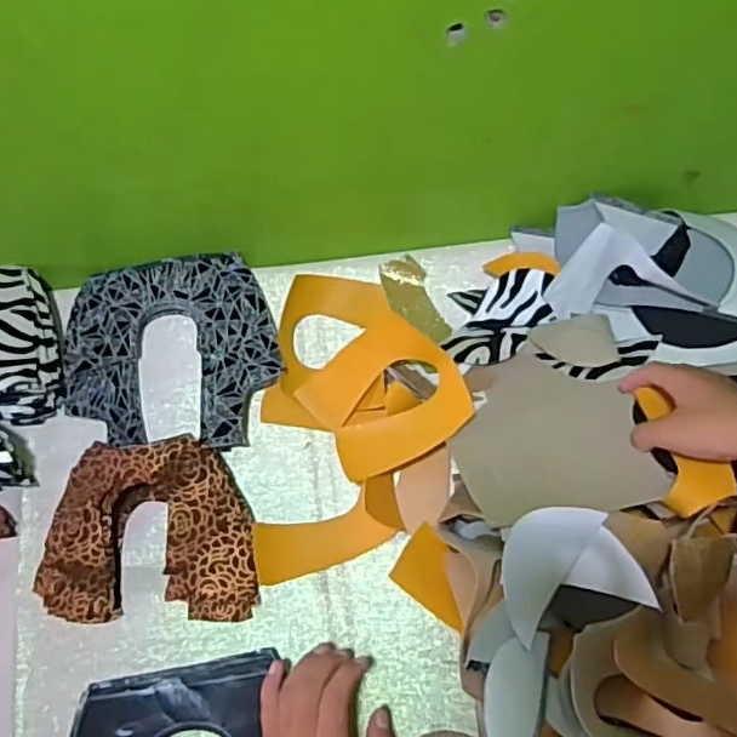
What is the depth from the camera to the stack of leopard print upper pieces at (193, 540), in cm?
58.4
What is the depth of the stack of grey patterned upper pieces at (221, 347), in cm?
64.3
